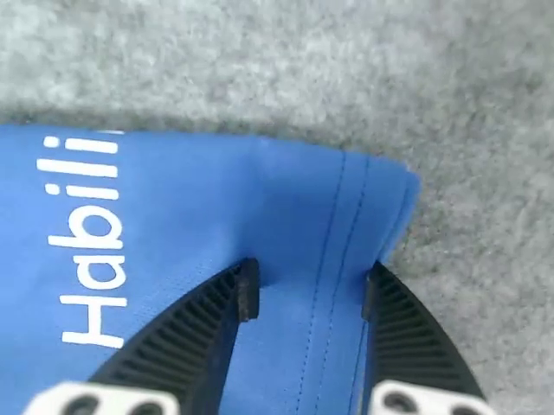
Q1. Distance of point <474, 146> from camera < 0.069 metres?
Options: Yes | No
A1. No

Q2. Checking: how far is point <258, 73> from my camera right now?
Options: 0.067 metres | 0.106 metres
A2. 0.106 metres

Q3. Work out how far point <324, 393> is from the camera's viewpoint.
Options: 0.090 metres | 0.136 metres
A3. 0.136 metres

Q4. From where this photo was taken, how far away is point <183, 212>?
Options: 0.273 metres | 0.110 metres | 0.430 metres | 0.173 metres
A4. 0.110 metres

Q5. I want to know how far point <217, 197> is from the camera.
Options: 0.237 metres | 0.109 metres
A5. 0.109 metres

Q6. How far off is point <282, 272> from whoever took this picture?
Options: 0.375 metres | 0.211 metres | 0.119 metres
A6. 0.119 metres

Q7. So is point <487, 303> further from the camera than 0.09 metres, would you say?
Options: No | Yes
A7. Yes

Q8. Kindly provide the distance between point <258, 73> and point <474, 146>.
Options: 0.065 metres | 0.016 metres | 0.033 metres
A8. 0.065 metres

